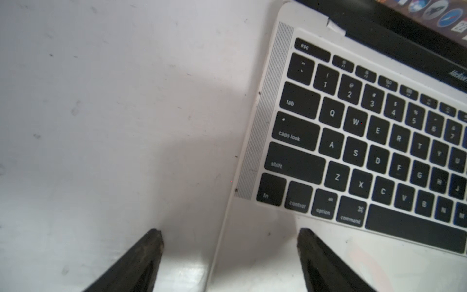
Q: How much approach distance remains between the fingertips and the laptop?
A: 31 mm
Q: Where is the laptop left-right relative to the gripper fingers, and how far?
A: right 83 mm
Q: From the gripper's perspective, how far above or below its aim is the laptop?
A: up 22 mm
